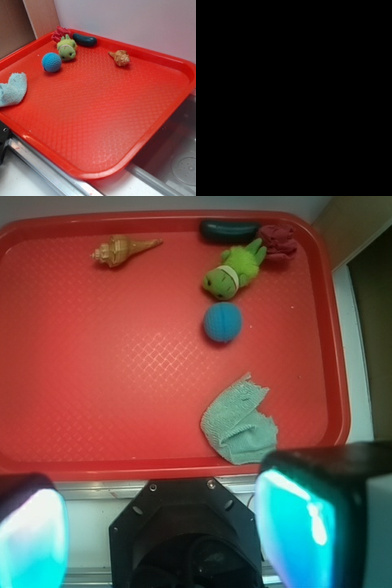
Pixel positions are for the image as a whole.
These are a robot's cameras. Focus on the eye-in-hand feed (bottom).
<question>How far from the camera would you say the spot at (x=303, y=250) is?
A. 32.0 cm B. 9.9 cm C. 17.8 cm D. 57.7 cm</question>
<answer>A</answer>
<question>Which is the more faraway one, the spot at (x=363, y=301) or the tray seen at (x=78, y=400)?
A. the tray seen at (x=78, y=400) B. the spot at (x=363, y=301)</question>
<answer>B</answer>
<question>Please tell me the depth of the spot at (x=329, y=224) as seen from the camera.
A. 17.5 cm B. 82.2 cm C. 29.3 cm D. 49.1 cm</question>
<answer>C</answer>
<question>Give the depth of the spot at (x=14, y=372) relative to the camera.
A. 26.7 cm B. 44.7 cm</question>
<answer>A</answer>
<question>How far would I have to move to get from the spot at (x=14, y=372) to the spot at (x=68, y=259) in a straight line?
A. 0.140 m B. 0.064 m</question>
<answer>A</answer>
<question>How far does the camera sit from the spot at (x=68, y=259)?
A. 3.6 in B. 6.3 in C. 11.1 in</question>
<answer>C</answer>
